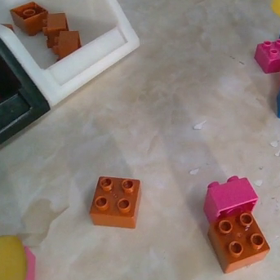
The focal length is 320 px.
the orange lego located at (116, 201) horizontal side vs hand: left
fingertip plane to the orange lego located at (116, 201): 0.119 m
